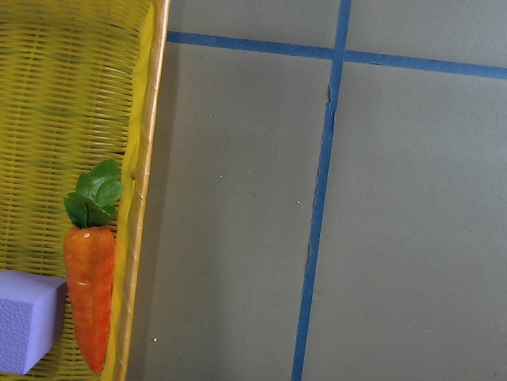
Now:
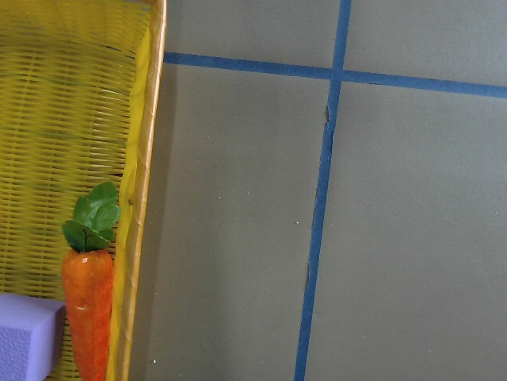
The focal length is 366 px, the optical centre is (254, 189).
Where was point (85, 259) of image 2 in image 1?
[87, 235]
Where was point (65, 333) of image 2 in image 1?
[66, 311]
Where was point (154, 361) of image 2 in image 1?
[154, 339]
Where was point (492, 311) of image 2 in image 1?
[491, 292]
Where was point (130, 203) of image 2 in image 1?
[132, 178]
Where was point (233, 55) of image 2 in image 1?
[235, 34]
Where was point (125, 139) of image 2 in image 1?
[127, 117]
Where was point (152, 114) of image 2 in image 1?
[155, 88]
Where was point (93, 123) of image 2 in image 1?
[96, 101]
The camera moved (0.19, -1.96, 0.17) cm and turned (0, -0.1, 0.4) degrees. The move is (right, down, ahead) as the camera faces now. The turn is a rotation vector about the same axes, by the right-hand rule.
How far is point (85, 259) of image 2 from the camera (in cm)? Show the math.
In image 1: (87, 235)
Lens distortion: small
Corrected for the turn = (87, 235) rotated by (0, 0.1, -0.4) degrees = (88, 236)
Shift in y = 236 − 259 = -23 px
Pixels from centre = 236 − 189 = 47 px
Depth = (focal length × move down − pixels from centre × move ahead) ÷ shift = (366 × (-1.96) − 47 × 0.17) ÷ (-23) = (-717.36 − 7.99) ÷ (-23) = -725.35 ÷ (-23) = 31.5 cm
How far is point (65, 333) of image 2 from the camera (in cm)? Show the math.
In image 1: (66, 311)
Lens distortion: small
Corrected for the turn = (66, 311) rotated by (0, 0.1, -0.4) degrees = (68, 312)
Shift in y = 312 − 333 = -21 px
Pixels from centre = 312 − 189 = 123 px
Depth = (focal length × move down − pixels from centre × move ahead) ÷ shift = (366 × (-1.96) − 123 × 0.17) ÷ (-21) = (-717.36 − 20.91) ÷ (-21) = -738.27 ÷ (-21) = 35.2 cm
